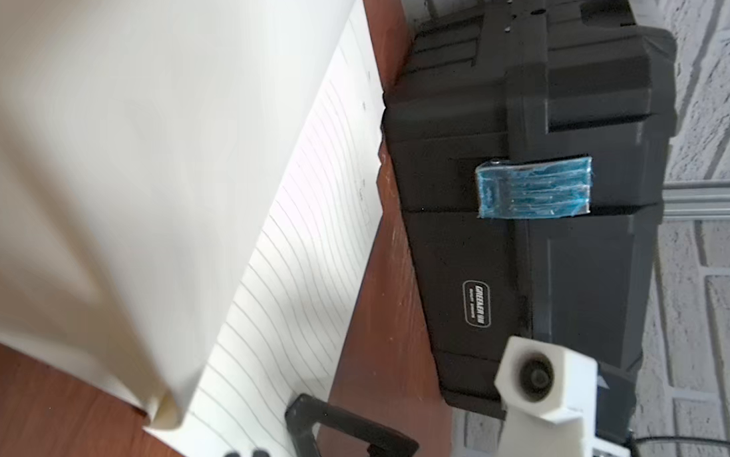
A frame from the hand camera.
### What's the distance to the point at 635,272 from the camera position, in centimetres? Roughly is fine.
Approximately 41 centimetres.

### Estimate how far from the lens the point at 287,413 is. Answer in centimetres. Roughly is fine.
Approximately 22 centimetres.

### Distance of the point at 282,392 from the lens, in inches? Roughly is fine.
Approximately 9 inches.

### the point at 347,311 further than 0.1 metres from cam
Yes.

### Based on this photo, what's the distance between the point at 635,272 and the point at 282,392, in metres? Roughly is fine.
Approximately 0.31 metres.

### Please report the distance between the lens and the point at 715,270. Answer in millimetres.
Approximately 721 millimetres.

